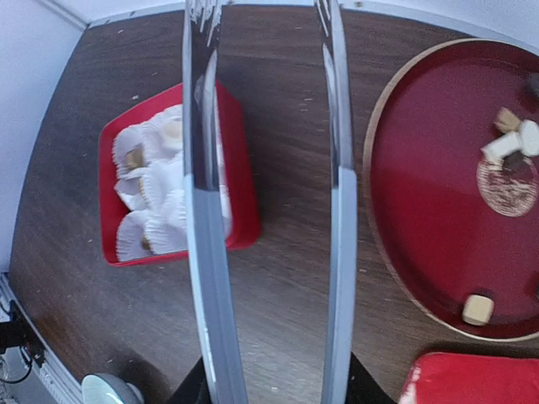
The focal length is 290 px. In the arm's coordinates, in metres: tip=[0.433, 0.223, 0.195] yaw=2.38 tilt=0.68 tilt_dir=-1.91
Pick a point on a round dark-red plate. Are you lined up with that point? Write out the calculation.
Round dark-red plate: at (450, 248)
Where the gripper would land if lowered vertically: (278, 353)
Error right in the image ≈ 0.109 m
Error up in the image ≈ 0.035 m
Image right, in the arm's axes = (cos(yaw), sin(yaw)) = (cos(2.38), sin(2.38)) = (-0.724, 0.690)
Image up, in the arm's axes = (-sin(yaw), cos(yaw)) = (-0.690, -0.724)
Move = error right × image right + error up × image up = 0.109 × (-0.724, 0.690) + 0.035 × (-0.690, -0.724) = (-0.103, 0.050) m
Goal = tip + move = (0.433, 0.223) + (-0.103, 0.050) = (0.330, 0.273) m
Length of the move = √((-0.103)² + 0.050²) = 0.114 m
Lined up (within 0.02 m)? 0.114 ≥ 0.02, so no
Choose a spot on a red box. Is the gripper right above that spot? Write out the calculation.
Red box: at (246, 222)
Where the gripper would land if lowered vertically: (278, 353)
Error right in the image ≈ -0.078 m
Error up in the image ≈ 0.068 m
Image right, in the arm's axes = (cos(yaw), sin(yaw)) = (cos(2.38), sin(2.38)) = (-0.724, 0.690)
Image up, in the arm's axes = (-sin(yaw), cos(yaw)) = (-0.690, -0.724)
Move = error right × image right + error up × image up = -0.078 × (-0.724, 0.690) + 0.068 × (-0.690, -0.724) = (0.010, -0.103) m
Goal = tip + move = (0.433, 0.223) + (0.010, -0.103) = (0.443, 0.120) m
Length of the move = √(0.010² + (-0.103)²) = 0.103 m
Lined up (within 0.02 m)? 0.103 ≥ 0.02, so no
